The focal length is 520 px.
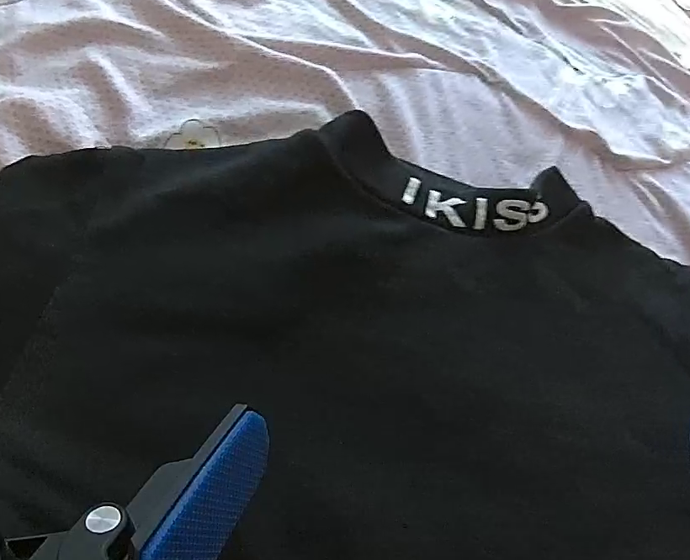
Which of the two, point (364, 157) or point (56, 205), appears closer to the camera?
point (56, 205)

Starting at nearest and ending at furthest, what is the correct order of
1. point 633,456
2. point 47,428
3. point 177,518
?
point 177,518 < point 47,428 < point 633,456

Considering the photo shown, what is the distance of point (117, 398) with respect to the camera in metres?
0.166

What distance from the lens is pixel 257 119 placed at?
26.2 centimetres

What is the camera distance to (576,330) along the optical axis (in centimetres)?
24.9

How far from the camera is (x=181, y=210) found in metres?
0.210

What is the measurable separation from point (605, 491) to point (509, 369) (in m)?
0.075

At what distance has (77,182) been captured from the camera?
0.198 meters

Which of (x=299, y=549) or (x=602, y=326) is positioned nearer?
(x=299, y=549)

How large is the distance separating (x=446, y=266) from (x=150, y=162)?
147 mm

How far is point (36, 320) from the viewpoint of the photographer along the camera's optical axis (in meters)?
0.166

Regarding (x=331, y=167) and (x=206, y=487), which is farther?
(x=331, y=167)

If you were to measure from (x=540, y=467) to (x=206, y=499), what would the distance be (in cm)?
16.0

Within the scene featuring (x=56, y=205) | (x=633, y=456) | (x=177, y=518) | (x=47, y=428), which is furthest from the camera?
(x=633, y=456)

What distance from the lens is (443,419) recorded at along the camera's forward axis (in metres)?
0.203

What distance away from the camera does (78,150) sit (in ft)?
0.673

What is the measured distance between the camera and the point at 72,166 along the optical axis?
20.0 centimetres

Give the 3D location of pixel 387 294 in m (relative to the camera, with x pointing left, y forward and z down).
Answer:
(-0.019, 0.228, 0.006)

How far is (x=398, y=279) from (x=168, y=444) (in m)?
0.123

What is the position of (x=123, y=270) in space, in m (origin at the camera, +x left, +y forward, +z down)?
(0.087, 0.189, -0.003)

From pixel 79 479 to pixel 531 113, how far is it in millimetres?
349

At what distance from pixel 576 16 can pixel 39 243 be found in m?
0.521

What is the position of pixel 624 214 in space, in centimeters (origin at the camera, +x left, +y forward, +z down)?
(-19.5, 32.6, -4.7)
